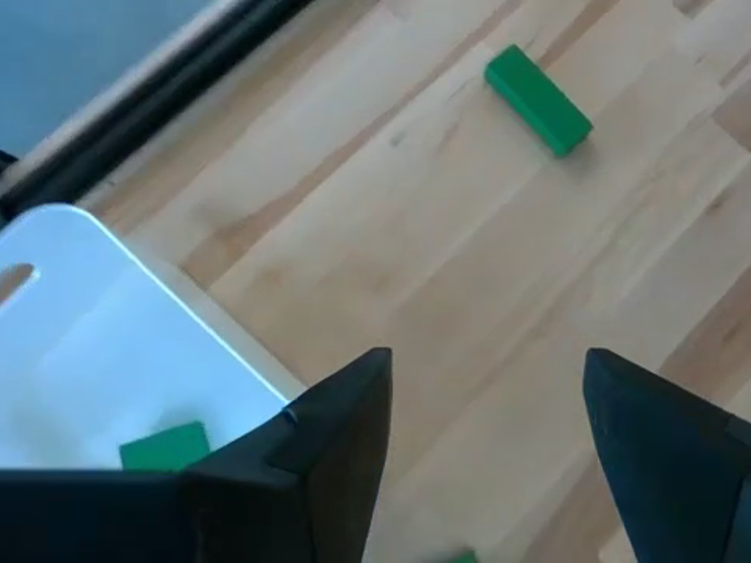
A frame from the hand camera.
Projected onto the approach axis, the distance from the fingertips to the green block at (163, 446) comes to 12 centimeters.
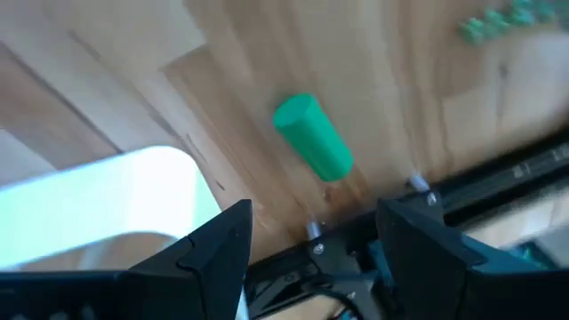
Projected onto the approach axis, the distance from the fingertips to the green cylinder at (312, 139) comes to 9 centimeters.
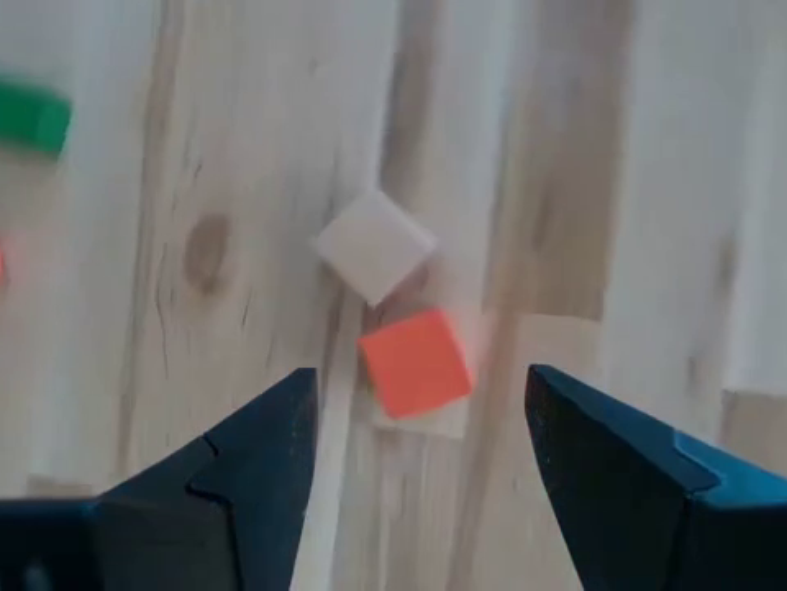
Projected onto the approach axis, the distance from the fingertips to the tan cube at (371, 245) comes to 7 centimeters.
